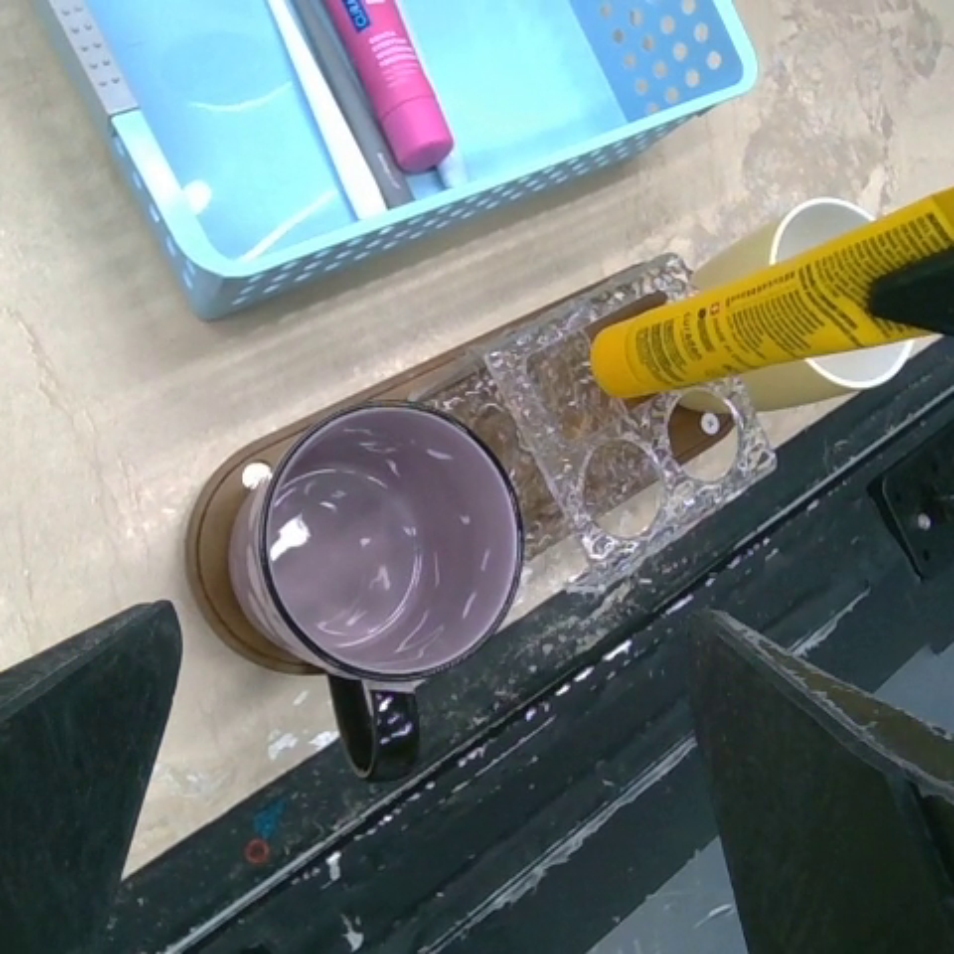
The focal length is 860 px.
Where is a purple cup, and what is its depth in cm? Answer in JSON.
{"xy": [376, 557], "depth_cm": 35.2}
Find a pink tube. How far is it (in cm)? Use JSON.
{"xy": [394, 54], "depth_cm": 39.0}
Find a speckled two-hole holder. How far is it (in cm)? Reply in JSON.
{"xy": [452, 386], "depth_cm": 33.2}
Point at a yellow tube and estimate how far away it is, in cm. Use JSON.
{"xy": [786, 317], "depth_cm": 24.5}
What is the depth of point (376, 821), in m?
0.371
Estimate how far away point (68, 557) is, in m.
0.336
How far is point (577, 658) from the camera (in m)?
0.426
